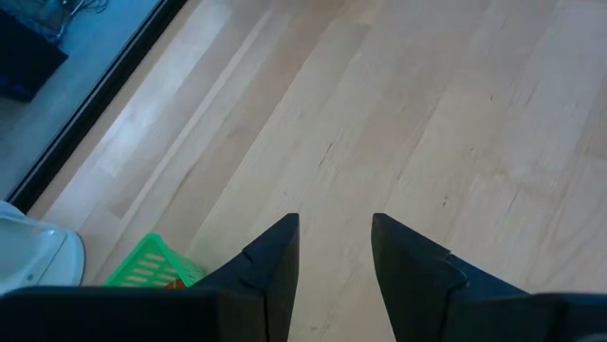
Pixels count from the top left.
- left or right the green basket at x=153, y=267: left
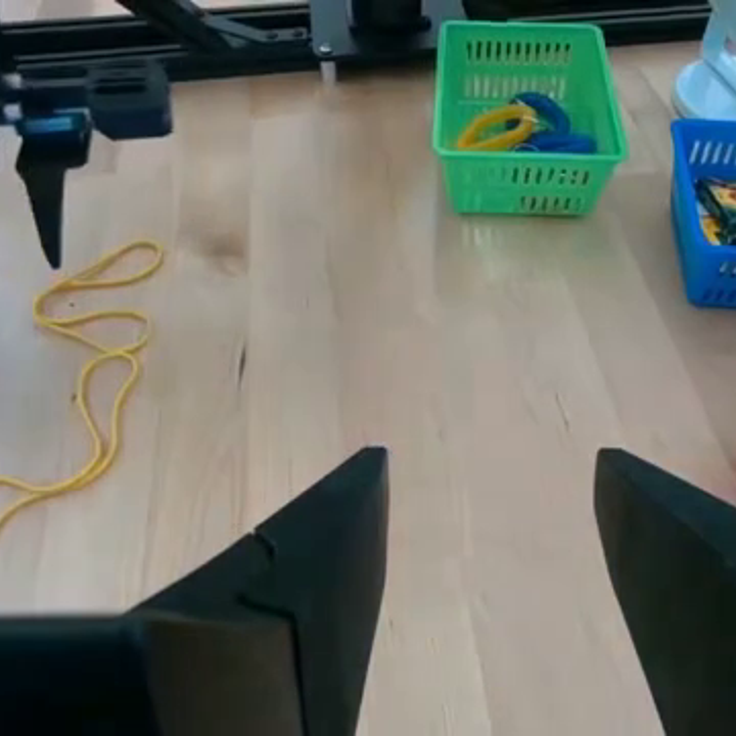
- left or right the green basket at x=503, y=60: right
